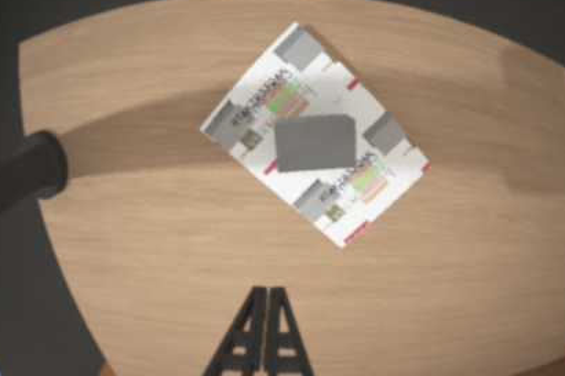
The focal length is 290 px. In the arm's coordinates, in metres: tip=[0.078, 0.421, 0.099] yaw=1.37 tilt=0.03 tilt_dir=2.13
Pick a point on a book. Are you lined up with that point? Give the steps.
Book: pixel (316, 91)
Going straight down, the gripper lands at: (280, 172)
Error right in the image ≈ 0.032 m
Error up in the image ≈ 0.065 m
Image right, in the arm's axes = (cos(yaw), sin(yaw)) = (cos(1.37), sin(1.37)) = (0.199, 0.980)
Image up, in the arm's axes = (-sin(yaw), cos(yaw)) = (-0.980, 0.199)
Move = error right × image right + error up × image up = 0.032 × (0.199, 0.980) + 0.065 × (-0.980, 0.199) = (-0.057, 0.044) m
New position = tip + move = (0.078, 0.421) + (-0.057, 0.044) = (0.021, 0.465) m
Distance to move = √((-0.057)² + 0.044²) = 0.072 m
Lined up (within 0.02 m)? 0.072 ≥ 0.02, so no
